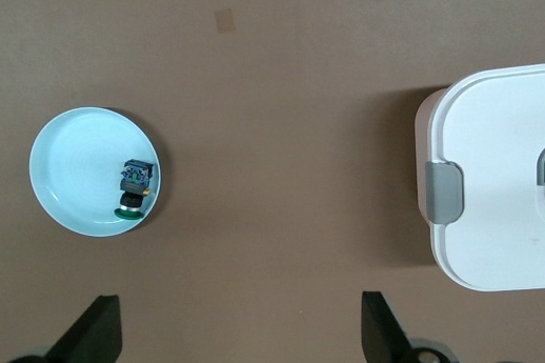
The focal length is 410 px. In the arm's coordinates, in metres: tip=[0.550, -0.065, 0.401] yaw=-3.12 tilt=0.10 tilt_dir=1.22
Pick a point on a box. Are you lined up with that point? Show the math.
Box: pixel (519, 179)
Going straight down, the gripper lands at: (273, 137)
Error right in the picture ~ 0.253 m
Error up in the picture ~ -0.020 m
Picture right, in the arm's axes = (cos(yaw), sin(yaw)) = (cos(-3.12), sin(-3.12)) = (-1.000, -0.022)
Picture up, in the arm's axes = (-sin(yaw), cos(yaw)) = (0.022, -1.000)
Move = error right * picture right + error up * picture up = 0.253 * (-1.000, -0.022) + (-0.020) * (0.022, -1.000) = (-0.253, 0.014) m
Target = tip + move = (0.550, -0.065) + (-0.253, 0.014) = (0.297, -0.051) m
Distance to move = sqrt((-0.253)**2 + 0.014**2) = 0.253 m
Lined up (within 0.02 m)? 0.253 >= 0.02, so no
